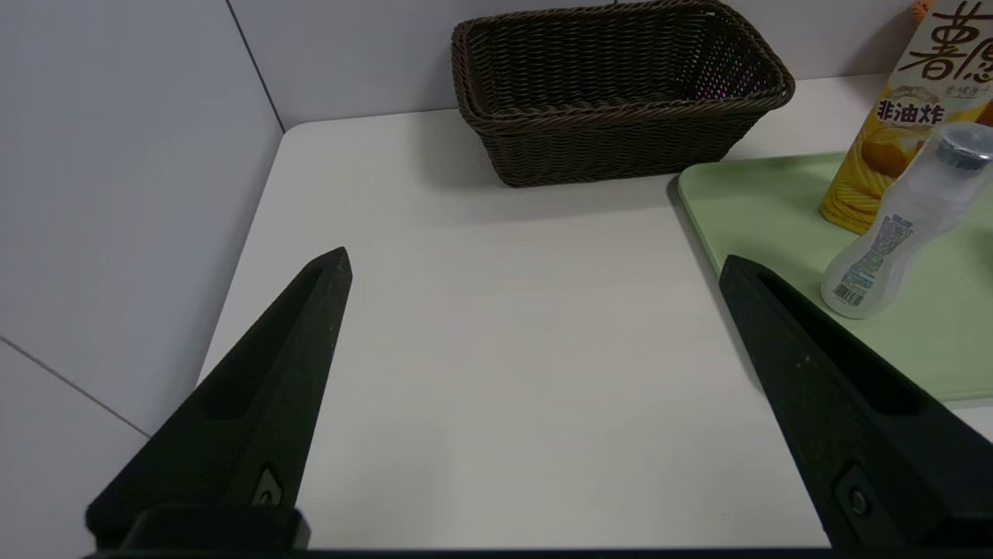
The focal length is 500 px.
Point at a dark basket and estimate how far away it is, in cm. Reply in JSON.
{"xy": [611, 92], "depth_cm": 59.3}
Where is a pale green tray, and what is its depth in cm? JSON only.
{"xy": [749, 199], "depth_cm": 48.2}
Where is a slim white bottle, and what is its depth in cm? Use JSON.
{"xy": [928, 196], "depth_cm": 30.3}
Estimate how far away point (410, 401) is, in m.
0.368
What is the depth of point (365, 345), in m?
0.403
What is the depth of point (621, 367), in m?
0.375
